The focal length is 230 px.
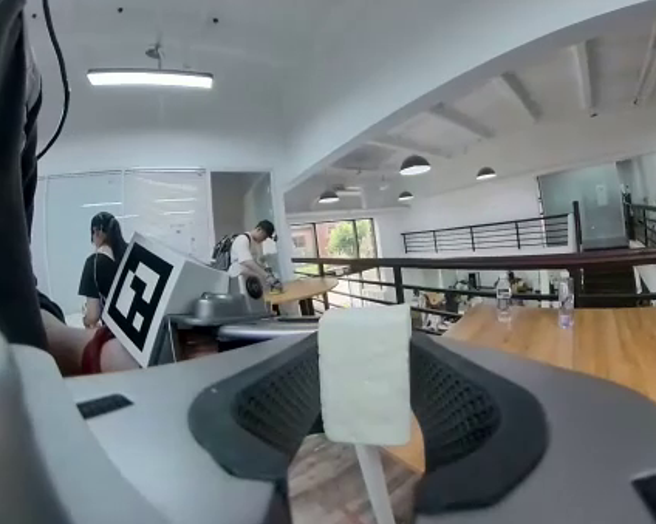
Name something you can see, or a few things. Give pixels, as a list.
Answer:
- stick [365,373]

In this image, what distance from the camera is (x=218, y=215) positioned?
10.005ft

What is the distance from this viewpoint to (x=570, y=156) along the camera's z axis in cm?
309.3

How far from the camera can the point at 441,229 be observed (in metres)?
6.09

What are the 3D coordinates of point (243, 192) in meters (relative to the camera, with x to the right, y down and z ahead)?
(-1.287, -1.005, 3.362)

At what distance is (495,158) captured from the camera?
14.569 ft

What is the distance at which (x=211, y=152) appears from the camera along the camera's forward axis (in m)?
2.66

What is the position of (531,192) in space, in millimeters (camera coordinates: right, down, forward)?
(4835, -1525, 4087)

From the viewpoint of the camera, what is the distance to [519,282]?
4579mm

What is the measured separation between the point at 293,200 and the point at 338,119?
3.76 m

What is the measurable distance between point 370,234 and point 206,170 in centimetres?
545.7

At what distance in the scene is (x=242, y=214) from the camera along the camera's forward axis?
344.2cm

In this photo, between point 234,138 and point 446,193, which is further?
point 446,193

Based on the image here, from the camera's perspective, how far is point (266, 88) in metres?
2.73

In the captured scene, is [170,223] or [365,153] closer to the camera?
[170,223]

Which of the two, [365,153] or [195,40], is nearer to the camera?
[195,40]

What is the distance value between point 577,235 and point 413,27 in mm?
5339

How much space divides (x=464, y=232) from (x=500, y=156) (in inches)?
89.14
